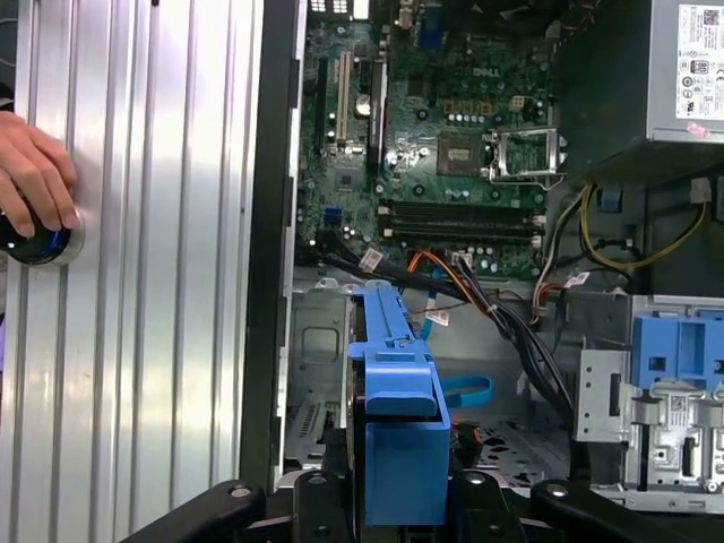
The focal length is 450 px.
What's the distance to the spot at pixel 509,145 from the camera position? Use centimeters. 43.9 centimetres
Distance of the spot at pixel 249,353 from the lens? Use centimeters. 27.8 centimetres
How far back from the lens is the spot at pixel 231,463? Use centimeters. 45.1 centimetres
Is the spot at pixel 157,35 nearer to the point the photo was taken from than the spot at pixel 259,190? no
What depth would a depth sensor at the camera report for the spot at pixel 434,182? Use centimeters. 43.8 centimetres
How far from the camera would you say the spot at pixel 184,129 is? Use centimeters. 45.7 centimetres
